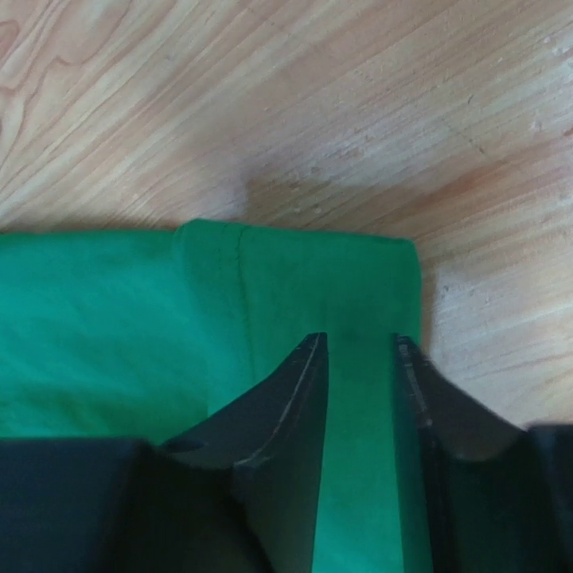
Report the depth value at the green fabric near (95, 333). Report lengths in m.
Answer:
0.217 m.
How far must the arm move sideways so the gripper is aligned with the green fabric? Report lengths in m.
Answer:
0.112 m to the left.
